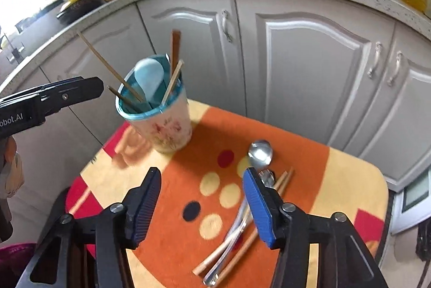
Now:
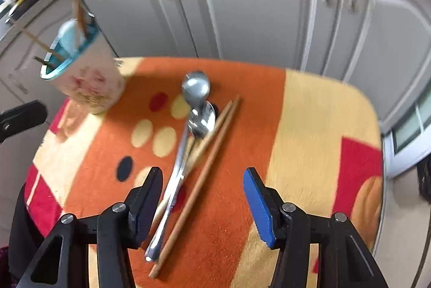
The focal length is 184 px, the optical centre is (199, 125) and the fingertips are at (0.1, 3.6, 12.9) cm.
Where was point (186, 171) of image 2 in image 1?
[247, 223]
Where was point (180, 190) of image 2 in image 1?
[239, 236]
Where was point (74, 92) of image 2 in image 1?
[152, 135]
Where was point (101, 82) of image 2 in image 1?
[177, 131]
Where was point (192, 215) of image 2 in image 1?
[245, 256]
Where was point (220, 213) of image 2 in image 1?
[267, 258]
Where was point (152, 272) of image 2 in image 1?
out of view
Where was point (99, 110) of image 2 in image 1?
[167, 150]
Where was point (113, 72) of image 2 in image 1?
[187, 121]
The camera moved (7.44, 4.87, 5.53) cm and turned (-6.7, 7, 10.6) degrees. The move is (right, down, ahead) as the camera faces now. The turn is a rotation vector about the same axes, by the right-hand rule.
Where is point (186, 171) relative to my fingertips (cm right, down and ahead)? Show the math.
Match in image 1: (247, 223)
Lens distortion: too large to triangulate
Depth by eye: about 19.8 cm
Right of the camera: about -1.4 cm
Down from the camera: about 5.1 cm
Offset = (right, down, depth) - fingertips = (-1.4, 5.1, 19.8) - (0.1, 3.6, 12.9) = (-1.5, 1.5, 6.9) cm
Between the fingers? no
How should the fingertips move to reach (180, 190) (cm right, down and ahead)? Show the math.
Match in image 1: (239, 236)
Lens distortion: too large to triangulate
Depth by eye: about 19.0 cm
Right of the camera: about -2.0 cm
Down from the camera: about 7.0 cm
Offset = (right, down, depth) - fingertips = (-2.0, 7.0, 19.0) - (0.1, 3.6, 12.9) = (-2.1, 3.4, 6.1) cm
Between the fingers? no
